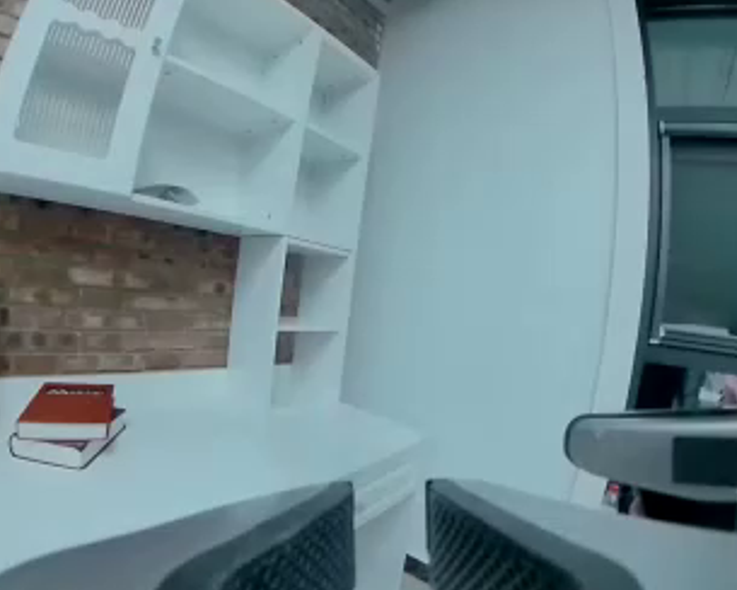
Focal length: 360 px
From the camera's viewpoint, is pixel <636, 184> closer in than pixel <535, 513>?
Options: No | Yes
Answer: No
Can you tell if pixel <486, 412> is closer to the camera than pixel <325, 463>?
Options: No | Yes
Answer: No
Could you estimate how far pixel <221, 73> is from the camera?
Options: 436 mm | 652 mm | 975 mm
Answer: 975 mm
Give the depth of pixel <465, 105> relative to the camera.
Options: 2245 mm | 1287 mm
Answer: 1287 mm
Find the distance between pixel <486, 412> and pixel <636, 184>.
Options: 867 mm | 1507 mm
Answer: 867 mm
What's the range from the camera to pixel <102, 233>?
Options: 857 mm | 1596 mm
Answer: 857 mm
